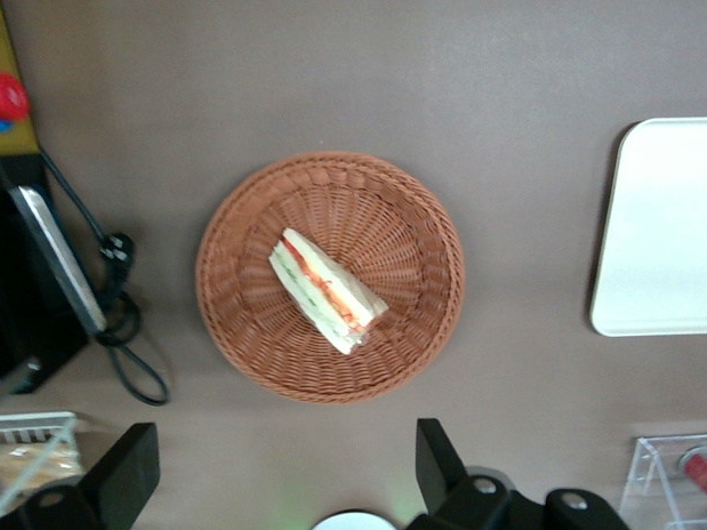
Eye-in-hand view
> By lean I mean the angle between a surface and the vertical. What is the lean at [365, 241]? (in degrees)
86°
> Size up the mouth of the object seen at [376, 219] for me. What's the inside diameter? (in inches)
10.8 inches
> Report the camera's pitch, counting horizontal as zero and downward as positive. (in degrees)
73°
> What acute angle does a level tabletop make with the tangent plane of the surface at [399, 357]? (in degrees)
55°
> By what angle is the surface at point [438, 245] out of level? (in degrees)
63°
